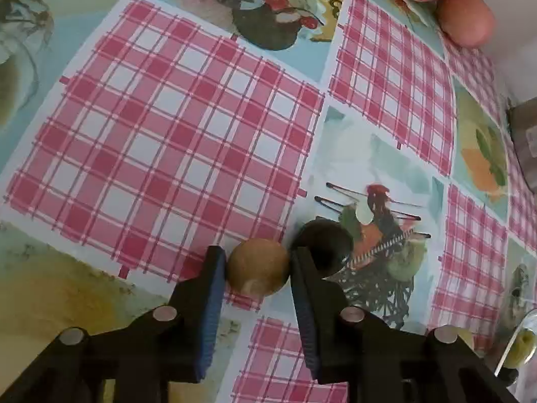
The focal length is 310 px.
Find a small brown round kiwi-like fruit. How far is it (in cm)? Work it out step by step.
Pixel: (258, 263)
Endpoints: (249, 296), (267, 239)
Apparent size = √((267 − 249)² + (296 − 239)²) = 60 px
Actual size ≈ 2.4 cm
Distance = focal length × actual size / apparent size = 310 × 2.4 / 60 = 12.4 cm
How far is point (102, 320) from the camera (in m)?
0.106
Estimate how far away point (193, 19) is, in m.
0.154
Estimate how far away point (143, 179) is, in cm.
12.7
